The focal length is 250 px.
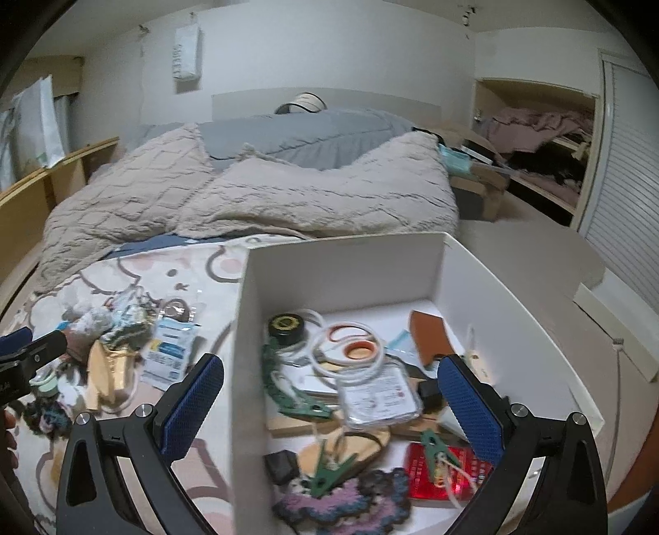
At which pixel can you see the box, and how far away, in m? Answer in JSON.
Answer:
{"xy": [346, 259], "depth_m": 0.314}

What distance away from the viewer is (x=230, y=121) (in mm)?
743

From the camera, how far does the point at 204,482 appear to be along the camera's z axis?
0.16m

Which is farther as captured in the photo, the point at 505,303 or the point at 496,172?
the point at 496,172

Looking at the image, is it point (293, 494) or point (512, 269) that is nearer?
point (293, 494)

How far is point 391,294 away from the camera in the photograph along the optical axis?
1.180 feet

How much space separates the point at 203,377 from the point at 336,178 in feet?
1.89

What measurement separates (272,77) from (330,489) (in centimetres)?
132.1

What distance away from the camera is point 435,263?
0.34m

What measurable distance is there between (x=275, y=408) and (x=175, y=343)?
0.15 metres

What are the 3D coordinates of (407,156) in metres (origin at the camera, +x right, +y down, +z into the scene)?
(0.177, -0.299, 0.525)

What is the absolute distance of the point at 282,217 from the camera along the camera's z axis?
471 mm

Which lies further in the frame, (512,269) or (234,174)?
(234,174)

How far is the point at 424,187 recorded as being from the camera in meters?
0.46

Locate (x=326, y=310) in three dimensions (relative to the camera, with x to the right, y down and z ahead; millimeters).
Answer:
(-7, 37, 354)

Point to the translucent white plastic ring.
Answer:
[348,354]

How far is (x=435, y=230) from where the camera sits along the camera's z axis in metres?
0.42

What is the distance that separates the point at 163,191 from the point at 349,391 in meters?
0.71

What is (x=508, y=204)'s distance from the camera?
845mm
